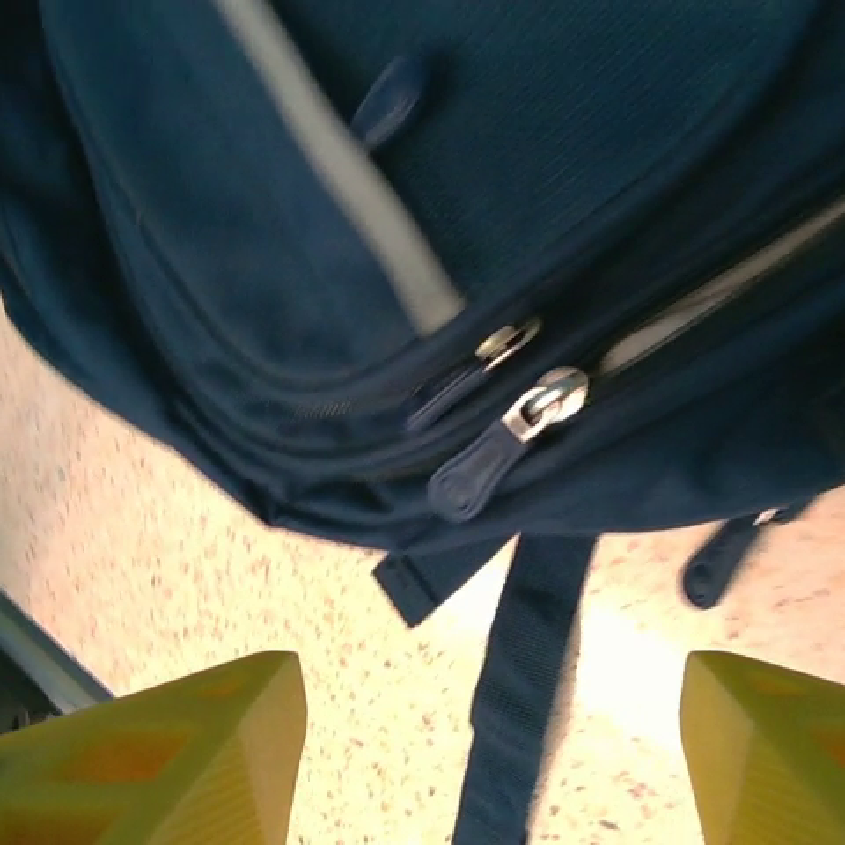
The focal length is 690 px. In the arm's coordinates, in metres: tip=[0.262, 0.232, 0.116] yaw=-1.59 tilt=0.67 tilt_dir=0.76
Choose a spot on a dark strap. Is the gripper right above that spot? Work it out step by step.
Dark strap: pixel (523, 687)
Spot straight below the gripper: (685, 552)
Error right in the image ≈ -0.049 m
Error up in the image ≈ -0.045 m
Image right, in the arm's axes = (cos(yaw), sin(yaw)) = (cos(-1.59), sin(-1.59)) = (-0.019, -1.000)
Image up, in the arm's axes = (-sin(yaw), cos(yaw)) = (1.000, -0.019)
Move = error right × image right + error up × image up = -0.049 × (-0.019, -1.000) + (-0.045) × (1.000, -0.019) = (-0.044, 0.050) m
New position = tip + move = (0.262, 0.232) + (-0.044, 0.050) = (0.218, 0.282) m
Length of the move = √((-0.044)² + 0.050²) = 0.067 m
Lined up (within 0.02 m)? 0.067 ≥ 0.02, so no
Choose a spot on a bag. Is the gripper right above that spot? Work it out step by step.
Bag: pixel (620, 159)
Spot straight below the gripper: (685, 552)
Error right in the image ≈ 0.006 m, after correcting for the viewing angle (in raw pixels, the point is left of the landing spot)
Error up in the image ≈ 0.083 m
Image right, in the arm's axes = (cos(yaw), sin(yaw)) = (cos(-1.59), sin(-1.59)) = (-0.019, -1.000)
Image up, in the arm's axes = (-sin(yaw), cos(yaw)) = (1.000, -0.019)
Move = error right × image right + error up × image up = 0.006 × (-0.019, -1.000) + 0.083 × (1.000, -0.019) = (0.083, -0.008) m
New position = tip + move = (0.262, 0.232) + (0.083, -0.008) = (0.345, 0.224) m
Length of the move = √(0.083² + (-0.008)²) = 0.083 m
Lined up (within 0.02 m)? 0.083 ≥ 0.02, so no
